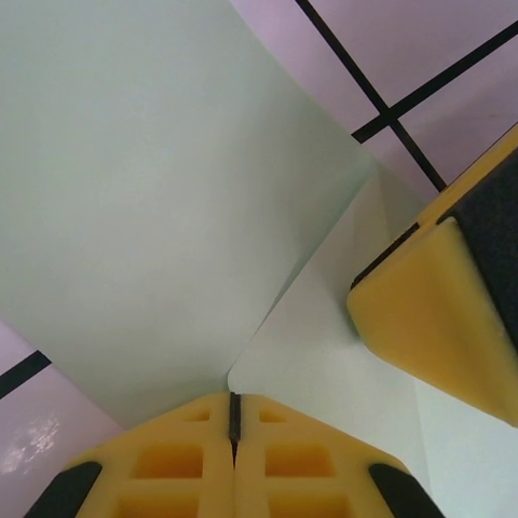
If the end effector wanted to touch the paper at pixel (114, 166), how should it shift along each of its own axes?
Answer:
Left by 2.9 cm, up by 4.7 cm, forward by 3.3 cm.
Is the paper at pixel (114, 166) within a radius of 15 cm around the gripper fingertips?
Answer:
Yes.
